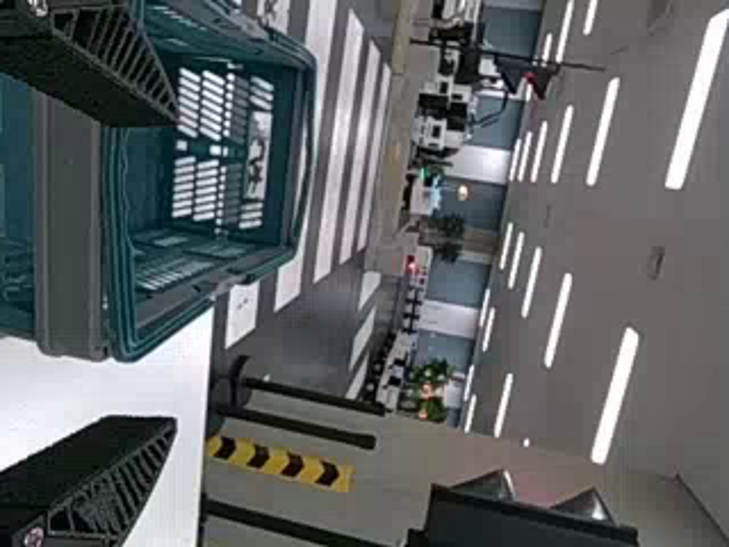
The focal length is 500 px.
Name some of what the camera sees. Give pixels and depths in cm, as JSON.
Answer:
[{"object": "basket", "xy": [71, 229], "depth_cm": 23.0}]

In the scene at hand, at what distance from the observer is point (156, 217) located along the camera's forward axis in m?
0.529

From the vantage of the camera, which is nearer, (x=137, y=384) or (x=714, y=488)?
(x=137, y=384)

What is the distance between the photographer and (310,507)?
262.9 centimetres

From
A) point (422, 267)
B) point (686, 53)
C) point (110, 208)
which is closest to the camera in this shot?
point (110, 208)

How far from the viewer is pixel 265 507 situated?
2671 mm

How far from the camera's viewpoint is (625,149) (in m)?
5.075

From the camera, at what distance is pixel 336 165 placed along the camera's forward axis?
4.278 meters

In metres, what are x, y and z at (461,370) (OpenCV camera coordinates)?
(2.248, 2.255, 11.497)

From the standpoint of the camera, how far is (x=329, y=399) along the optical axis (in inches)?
115.28

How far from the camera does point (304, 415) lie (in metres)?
3.260

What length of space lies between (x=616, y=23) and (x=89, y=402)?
24.557 feet

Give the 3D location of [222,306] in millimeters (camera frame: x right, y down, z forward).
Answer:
(-729, 170, 2533)

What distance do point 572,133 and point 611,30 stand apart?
62.01 inches

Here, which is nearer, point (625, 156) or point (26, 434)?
point (26, 434)

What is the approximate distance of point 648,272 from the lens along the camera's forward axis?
153.58 inches

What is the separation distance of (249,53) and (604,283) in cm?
521.6

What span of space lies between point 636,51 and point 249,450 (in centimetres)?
554.9
